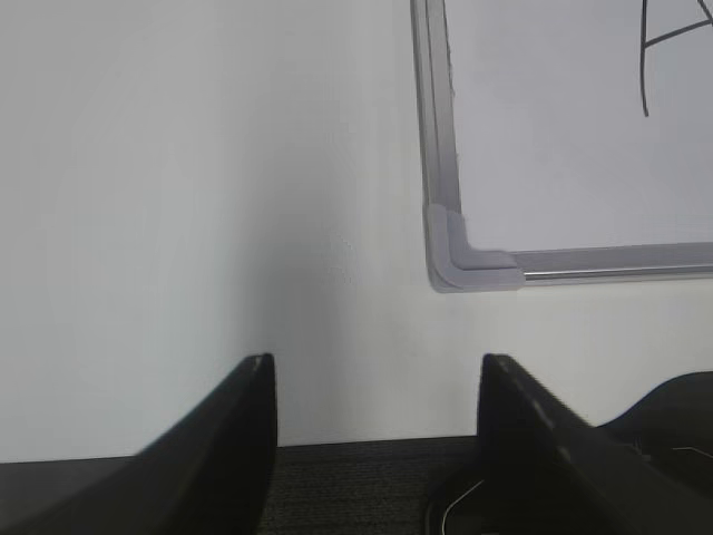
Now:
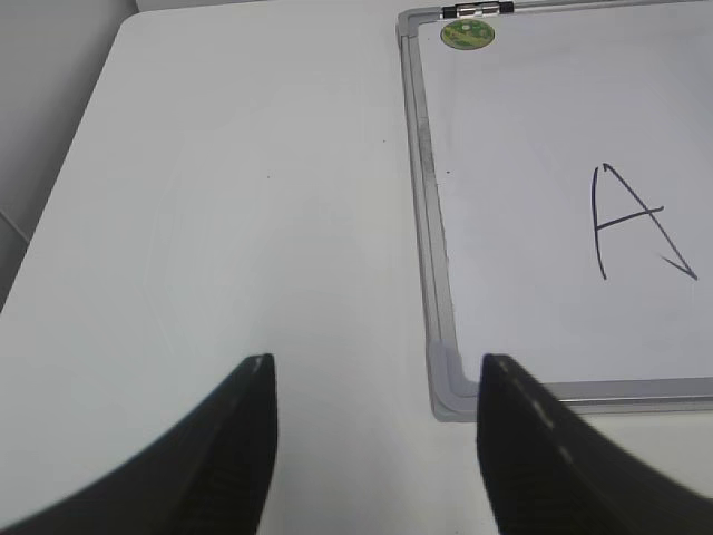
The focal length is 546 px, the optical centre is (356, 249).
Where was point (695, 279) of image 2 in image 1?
out of view
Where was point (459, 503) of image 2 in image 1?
[456, 380]
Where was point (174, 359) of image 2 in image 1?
[130, 226]
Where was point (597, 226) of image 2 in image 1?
[645, 43]
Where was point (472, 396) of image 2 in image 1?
[476, 269]
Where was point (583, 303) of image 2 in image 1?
[615, 149]
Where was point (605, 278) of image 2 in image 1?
[646, 114]
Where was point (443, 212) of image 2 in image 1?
[450, 24]
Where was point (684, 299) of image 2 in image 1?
out of view
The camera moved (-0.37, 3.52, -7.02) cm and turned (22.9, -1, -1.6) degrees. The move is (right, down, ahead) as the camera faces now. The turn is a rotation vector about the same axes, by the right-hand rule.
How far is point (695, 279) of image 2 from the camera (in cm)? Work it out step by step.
In image 1: out of view, so can't triangulate
Estimated depth ≈ 37.4 cm
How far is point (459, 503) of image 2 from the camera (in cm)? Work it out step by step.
In image 1: (456, 380)
Lens distortion: small
Without the rotation = (456, 380) rotated by (-22.9, 1, 1.6) degrees = (480, 656)
Shift in y = 656 − 503 = 153 px
Pixels from centre = 656 − 249 = 407 px
Depth = (focal length × move down − pixels from centre × move ahead) ÷ shift = (546 × 3.52 − 407 × (-7.02)) ÷ 153 = (1921.92 − (-2857.14)) ÷ 153 = 4779.06 ÷ 153 = 31.2 cm
